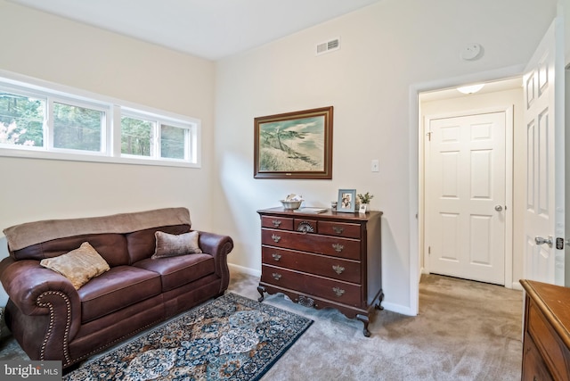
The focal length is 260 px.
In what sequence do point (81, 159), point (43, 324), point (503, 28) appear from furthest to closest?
point (81, 159) → point (503, 28) → point (43, 324)

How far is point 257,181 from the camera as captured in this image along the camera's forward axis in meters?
3.39

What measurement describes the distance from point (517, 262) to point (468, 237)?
0.51 m

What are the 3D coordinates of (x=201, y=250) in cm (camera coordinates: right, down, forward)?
(-89, 64, 283)

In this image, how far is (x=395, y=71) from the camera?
8.07 ft

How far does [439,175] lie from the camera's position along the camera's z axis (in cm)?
350

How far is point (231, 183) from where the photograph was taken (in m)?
3.65

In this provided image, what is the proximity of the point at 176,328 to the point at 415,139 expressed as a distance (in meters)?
2.60

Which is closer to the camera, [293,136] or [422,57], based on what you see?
[422,57]

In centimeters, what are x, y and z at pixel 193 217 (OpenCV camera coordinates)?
(-125, 37, 362)

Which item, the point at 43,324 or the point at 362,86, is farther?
the point at 362,86

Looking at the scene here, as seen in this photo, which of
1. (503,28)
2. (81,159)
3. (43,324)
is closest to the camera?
(43,324)

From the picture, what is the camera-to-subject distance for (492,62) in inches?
82.6

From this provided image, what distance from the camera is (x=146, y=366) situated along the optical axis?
1726 mm

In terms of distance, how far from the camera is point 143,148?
3188 mm

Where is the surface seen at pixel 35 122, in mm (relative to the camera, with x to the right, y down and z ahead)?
(-2268, -614, 2400)

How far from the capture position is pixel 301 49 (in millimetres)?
2984

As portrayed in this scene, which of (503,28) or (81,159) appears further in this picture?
(81,159)

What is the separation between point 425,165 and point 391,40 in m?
1.77

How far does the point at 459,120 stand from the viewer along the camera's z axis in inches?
132

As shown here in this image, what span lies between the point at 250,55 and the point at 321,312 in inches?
123

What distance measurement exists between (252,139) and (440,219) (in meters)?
2.70

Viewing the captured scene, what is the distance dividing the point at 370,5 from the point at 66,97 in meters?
3.06
